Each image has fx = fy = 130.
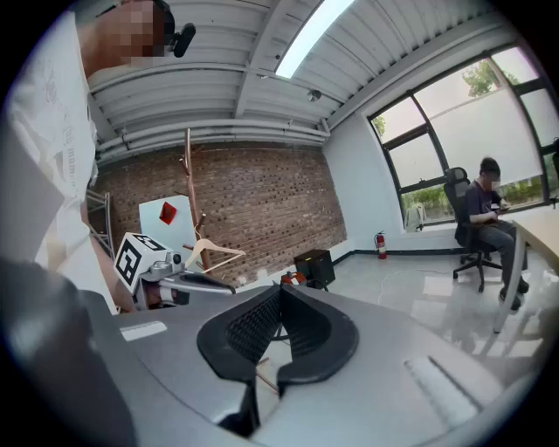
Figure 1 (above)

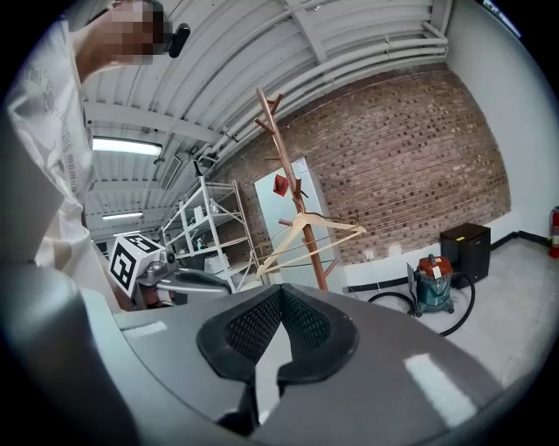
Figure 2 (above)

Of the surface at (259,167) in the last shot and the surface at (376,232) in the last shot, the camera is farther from the surface at (259,167) in the last shot.
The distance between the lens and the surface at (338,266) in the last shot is 102 centimeters.
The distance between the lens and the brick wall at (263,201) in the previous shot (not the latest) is 197 centimeters.
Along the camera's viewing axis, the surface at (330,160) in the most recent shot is 142 centimeters out.
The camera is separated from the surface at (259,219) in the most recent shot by 200 centimeters.
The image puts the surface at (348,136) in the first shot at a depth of 216 centimeters.
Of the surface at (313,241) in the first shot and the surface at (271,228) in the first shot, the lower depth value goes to the surface at (271,228) in the first shot.
